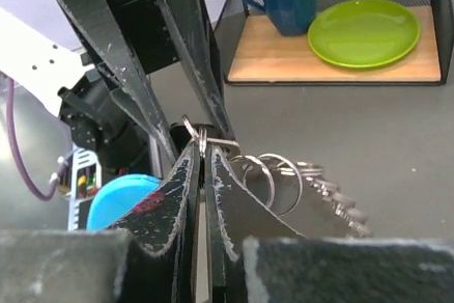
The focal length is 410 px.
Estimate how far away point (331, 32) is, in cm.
60.1
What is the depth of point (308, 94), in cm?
56.7
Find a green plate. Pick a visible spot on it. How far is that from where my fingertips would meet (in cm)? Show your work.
Where the fingertips would meet: pixel (204, 155), depth: about 14.9 cm
Green plate: pixel (358, 33), depth: about 58.7 cm
Ahead = object depth - fingertip depth = 58.7 - 14.9 = 43.8 cm
Right of the fingertips: about 21.2 cm
Down from the fingertips: about -11.6 cm
Straight-line distance = sqrt(ahead^2 + right^2 + down^2) = sqrt(43.8^2 + 21.2^2 + (-11.6)^2) = 50.0 cm
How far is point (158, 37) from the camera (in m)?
0.206
